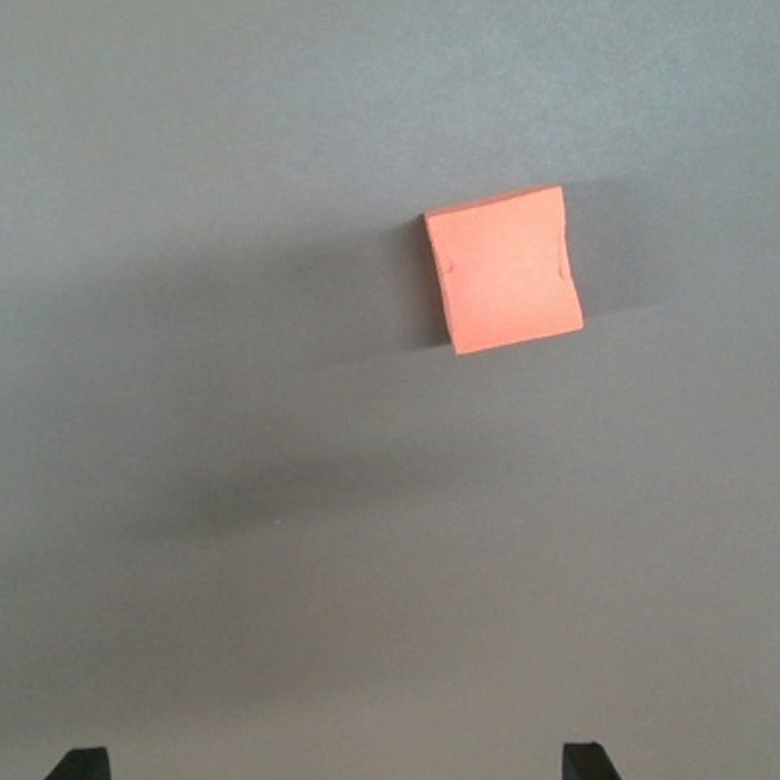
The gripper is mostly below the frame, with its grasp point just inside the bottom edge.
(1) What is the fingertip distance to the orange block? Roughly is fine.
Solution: 0.26 m
